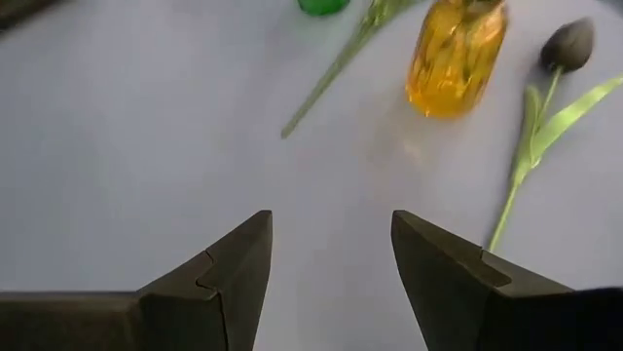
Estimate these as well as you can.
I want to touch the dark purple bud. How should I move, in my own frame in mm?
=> 203 right, 63 up and 185 forward
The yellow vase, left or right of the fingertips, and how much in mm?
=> 86 right
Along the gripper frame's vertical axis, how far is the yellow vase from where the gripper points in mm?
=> 56 up
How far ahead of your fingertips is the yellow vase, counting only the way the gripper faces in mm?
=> 128
